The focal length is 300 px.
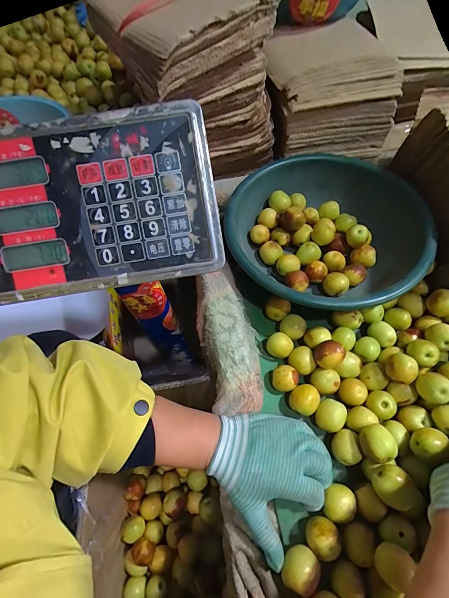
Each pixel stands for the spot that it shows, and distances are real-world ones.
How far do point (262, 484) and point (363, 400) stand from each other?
15.4 cm

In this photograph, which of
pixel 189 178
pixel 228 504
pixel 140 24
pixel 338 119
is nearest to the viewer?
pixel 189 178

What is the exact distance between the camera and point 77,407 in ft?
0.892

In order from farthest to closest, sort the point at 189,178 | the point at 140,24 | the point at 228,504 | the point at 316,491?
the point at 140,24 > the point at 228,504 > the point at 316,491 > the point at 189,178

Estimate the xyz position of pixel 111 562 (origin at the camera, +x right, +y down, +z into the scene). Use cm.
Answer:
(-15.5, 36.3, 41.6)

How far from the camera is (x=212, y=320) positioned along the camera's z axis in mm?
391

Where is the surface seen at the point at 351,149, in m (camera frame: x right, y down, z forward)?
(0.213, -0.251, 0.508)

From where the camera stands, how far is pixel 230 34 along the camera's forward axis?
346mm

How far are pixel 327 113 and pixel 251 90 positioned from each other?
0.406ft

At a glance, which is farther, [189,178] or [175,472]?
[175,472]

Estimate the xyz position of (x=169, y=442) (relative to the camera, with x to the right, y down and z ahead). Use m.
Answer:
(-0.057, 0.147, 0.309)

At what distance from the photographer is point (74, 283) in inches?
10.99

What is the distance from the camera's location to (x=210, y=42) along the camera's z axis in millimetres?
340

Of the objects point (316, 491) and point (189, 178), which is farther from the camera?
point (316, 491)

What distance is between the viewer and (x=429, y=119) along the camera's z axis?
0.407 meters

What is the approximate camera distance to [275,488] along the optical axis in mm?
303

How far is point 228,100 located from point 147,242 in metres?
0.271

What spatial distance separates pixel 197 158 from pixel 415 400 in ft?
1.208

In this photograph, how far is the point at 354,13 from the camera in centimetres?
52.6

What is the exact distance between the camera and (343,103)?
17.33 inches

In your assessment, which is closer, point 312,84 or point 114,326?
point 312,84

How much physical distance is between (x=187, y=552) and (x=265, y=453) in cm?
26.6

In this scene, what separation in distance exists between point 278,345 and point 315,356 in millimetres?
48
